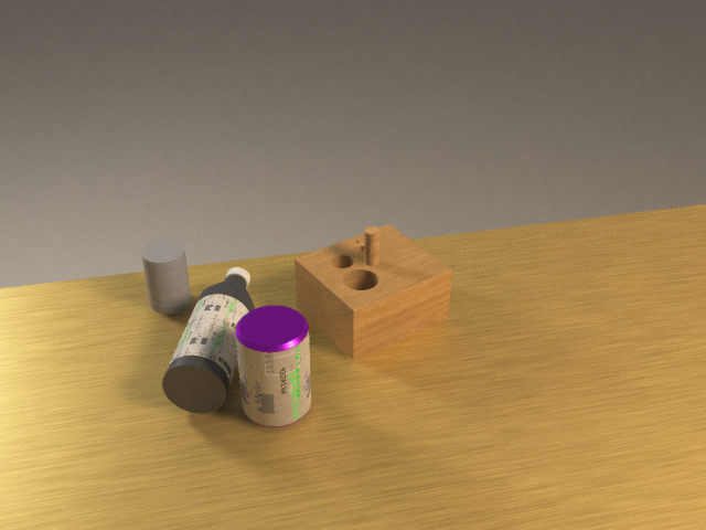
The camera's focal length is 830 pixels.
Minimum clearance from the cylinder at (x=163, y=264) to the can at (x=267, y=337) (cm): 17.3
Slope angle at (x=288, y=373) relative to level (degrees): 90
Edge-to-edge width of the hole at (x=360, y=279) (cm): 4.2
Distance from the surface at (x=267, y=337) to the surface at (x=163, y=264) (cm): 23.0
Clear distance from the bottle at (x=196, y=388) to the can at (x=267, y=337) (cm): 1.1
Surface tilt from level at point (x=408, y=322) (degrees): 90
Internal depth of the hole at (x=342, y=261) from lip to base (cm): 1.6
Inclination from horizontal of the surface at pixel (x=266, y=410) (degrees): 90
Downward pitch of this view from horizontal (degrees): 34
